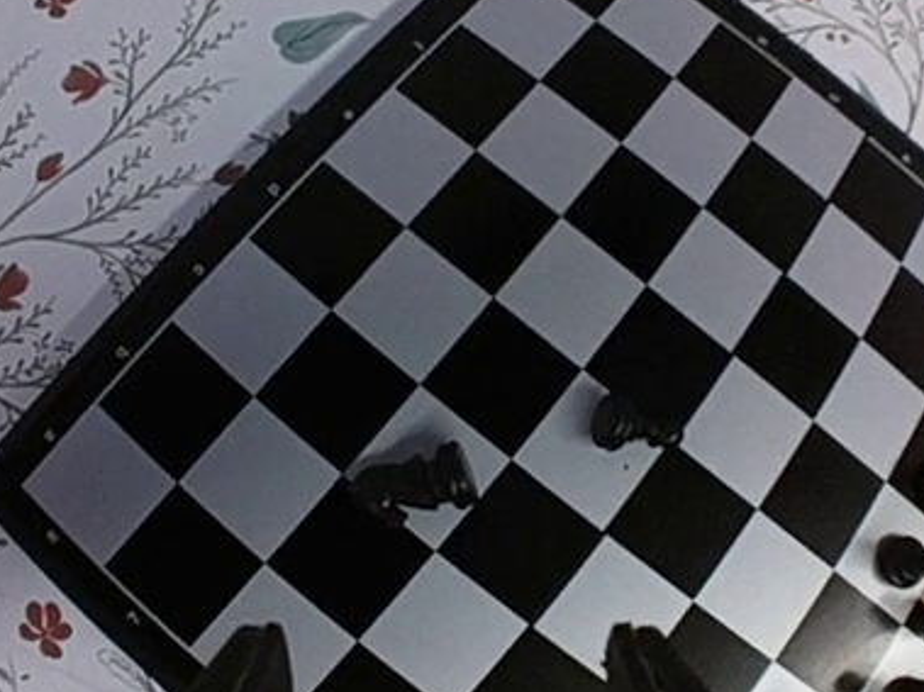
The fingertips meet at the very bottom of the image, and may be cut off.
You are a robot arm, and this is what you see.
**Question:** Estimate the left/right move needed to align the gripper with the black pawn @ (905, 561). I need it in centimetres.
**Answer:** 13 cm to the right.

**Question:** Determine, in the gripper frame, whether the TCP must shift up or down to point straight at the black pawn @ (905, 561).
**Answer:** Down.

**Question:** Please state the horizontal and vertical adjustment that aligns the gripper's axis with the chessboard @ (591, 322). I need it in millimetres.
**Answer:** 39 mm to the right, 31 mm down.

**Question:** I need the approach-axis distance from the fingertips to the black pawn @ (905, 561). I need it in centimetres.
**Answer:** 8 cm.

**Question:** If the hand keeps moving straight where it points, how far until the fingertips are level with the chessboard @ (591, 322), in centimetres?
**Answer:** 14 cm.

